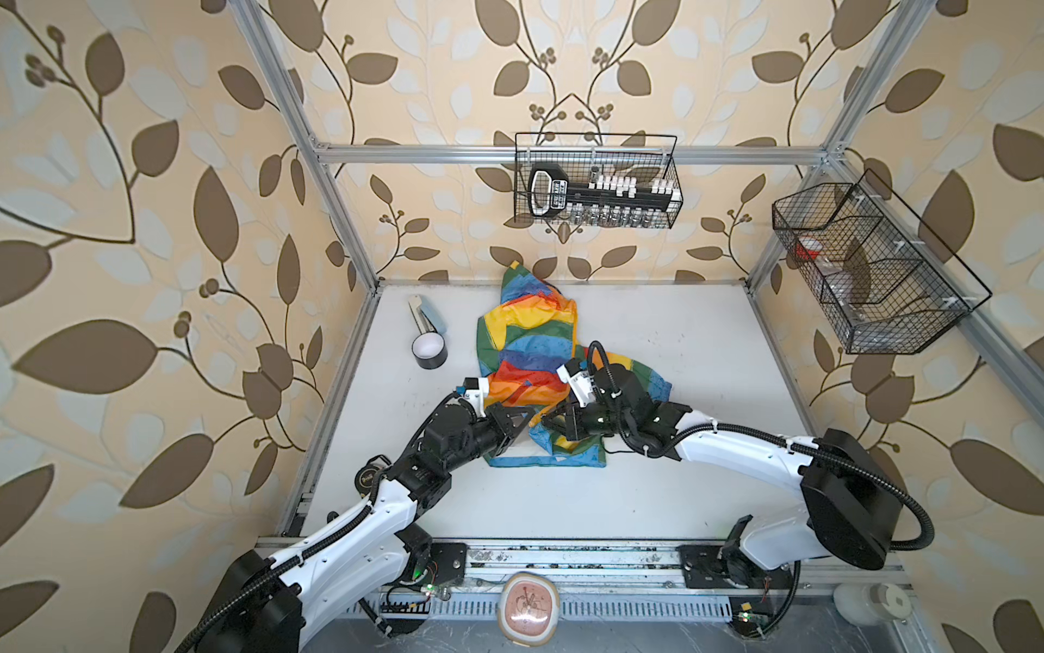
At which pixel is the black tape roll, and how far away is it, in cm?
(429, 349), 107.7 cm
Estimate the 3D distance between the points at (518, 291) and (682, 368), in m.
0.479
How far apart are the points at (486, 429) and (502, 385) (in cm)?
28.1
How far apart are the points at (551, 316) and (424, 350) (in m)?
0.356
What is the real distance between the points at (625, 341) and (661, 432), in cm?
50.8
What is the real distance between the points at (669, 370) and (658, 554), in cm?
42.9
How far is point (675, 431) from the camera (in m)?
0.588
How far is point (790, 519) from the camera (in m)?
0.548
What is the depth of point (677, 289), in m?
1.237
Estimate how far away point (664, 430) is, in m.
0.601
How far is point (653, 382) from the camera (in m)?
0.999
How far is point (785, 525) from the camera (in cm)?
55.2
